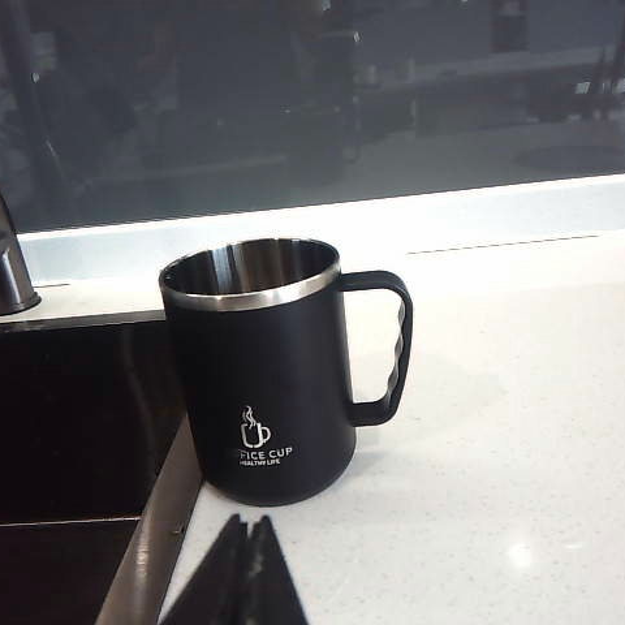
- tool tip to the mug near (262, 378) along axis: 5.3 inches.
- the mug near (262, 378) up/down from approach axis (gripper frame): Down by 2.8 inches.
